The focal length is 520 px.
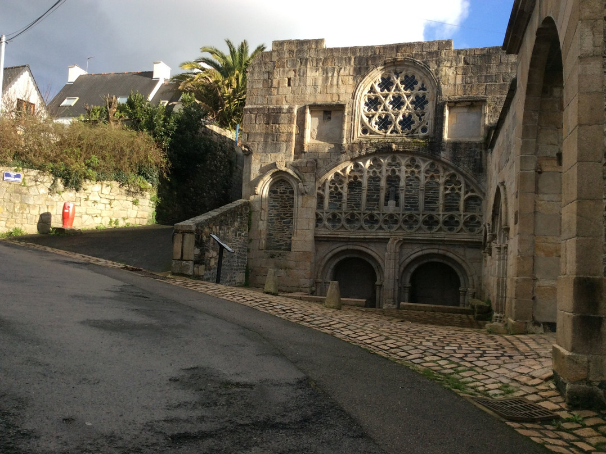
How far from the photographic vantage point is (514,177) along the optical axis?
869 cm

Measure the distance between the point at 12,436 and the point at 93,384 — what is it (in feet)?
3.29

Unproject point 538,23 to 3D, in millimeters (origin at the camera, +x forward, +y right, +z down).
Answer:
(7033, 3167, -2747)

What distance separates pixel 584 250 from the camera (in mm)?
4780

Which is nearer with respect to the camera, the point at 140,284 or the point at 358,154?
the point at 140,284

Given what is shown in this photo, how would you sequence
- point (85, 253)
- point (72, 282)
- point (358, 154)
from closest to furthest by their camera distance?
1. point (72, 282)
2. point (85, 253)
3. point (358, 154)

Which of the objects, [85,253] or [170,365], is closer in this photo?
[170,365]

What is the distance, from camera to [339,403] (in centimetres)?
441

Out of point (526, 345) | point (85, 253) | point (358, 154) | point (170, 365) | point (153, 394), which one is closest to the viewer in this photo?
point (153, 394)

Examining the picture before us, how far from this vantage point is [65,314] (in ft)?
20.3

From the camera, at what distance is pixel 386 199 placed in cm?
1544

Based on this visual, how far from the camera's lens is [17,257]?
10.6 m

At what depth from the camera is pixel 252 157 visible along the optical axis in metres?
16.4

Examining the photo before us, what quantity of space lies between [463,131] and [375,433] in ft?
41.5

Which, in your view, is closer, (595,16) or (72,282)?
(595,16)

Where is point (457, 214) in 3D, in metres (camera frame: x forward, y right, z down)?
(14.86, 4.40, -0.36)

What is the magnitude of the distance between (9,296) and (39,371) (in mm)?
3120

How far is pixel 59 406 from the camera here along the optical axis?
3575 millimetres

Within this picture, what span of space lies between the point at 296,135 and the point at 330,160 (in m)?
1.37

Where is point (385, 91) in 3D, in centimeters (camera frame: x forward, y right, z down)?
(1587, 250, -413)

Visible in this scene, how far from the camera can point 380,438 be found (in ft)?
12.2

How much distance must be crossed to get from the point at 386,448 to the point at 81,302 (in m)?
5.02

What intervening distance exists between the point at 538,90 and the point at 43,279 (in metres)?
8.31
